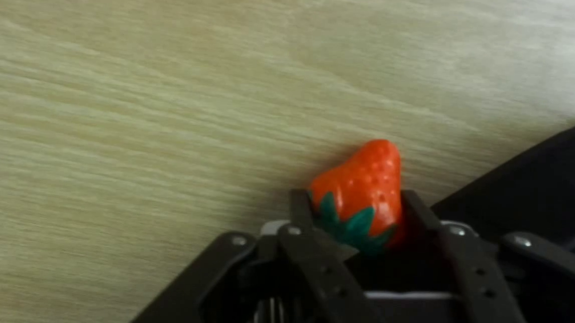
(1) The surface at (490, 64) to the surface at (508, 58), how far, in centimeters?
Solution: I'd say 0.9 cm.
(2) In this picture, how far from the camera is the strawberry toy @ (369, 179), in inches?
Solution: Close to 5.8 in.
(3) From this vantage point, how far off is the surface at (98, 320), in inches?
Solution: It's about 7.7 in away.
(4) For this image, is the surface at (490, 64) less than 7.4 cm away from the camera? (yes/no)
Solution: no
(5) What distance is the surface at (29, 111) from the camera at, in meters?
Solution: The surface at (29, 111) sits about 0.167 m away.
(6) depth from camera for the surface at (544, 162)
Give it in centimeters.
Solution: Roughly 17.2 cm.
